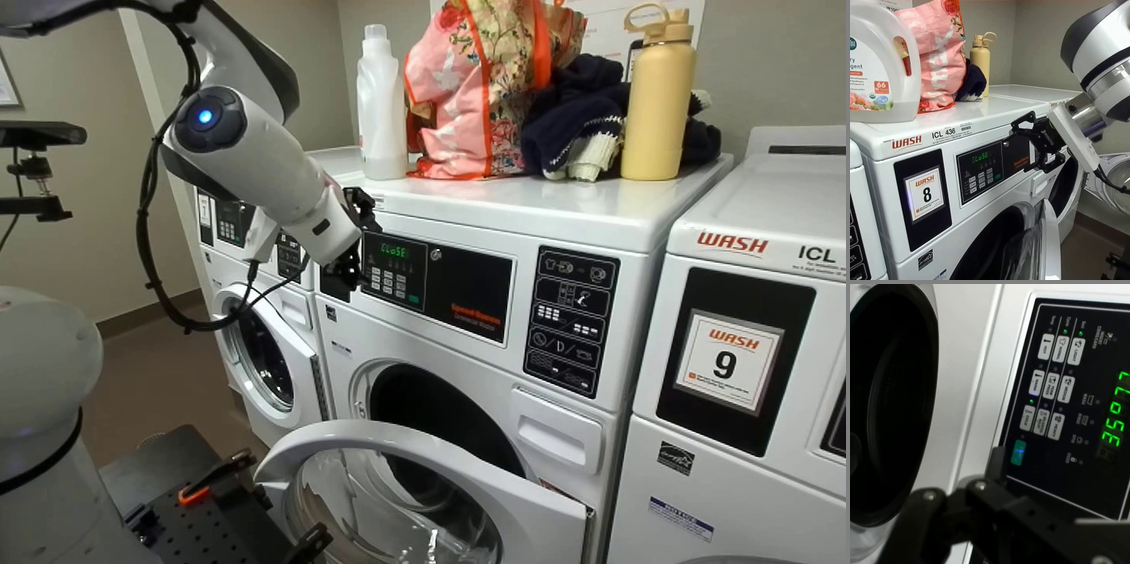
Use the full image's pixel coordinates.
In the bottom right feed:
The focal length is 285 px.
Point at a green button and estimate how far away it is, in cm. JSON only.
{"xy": [1018, 452], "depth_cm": 27.3}
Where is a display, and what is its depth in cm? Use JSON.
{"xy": [1120, 408], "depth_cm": 23.3}
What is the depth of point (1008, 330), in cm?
28.7
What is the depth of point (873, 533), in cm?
45.5
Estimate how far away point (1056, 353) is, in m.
0.260
